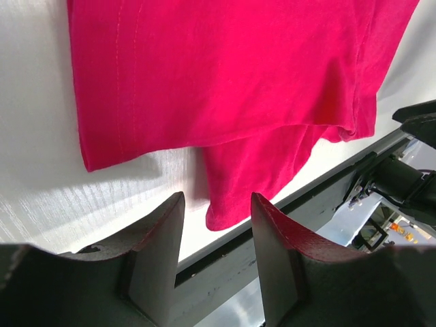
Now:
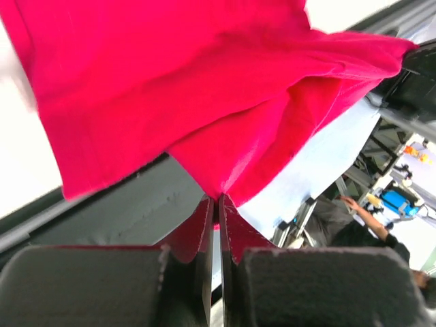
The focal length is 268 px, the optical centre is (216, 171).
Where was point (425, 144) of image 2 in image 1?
[412, 225]
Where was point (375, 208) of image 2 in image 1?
hidden
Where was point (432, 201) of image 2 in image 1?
hidden
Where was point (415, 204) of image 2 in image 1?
hidden
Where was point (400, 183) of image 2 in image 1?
hidden
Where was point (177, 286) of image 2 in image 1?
on the gripper
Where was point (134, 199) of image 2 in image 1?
[182, 297]
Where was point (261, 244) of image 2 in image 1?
on the gripper
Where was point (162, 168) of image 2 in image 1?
[214, 267]
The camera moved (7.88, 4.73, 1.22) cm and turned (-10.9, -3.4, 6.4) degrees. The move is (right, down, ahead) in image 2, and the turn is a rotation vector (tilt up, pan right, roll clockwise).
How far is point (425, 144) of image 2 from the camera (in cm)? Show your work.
Same point in image 1: (412, 225)
Lens distortion: too large to triangulate
Depth ≈ 203.0 cm
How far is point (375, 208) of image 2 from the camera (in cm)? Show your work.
Same point in image 1: hidden, so can't triangulate
Depth ≈ 307.0 cm
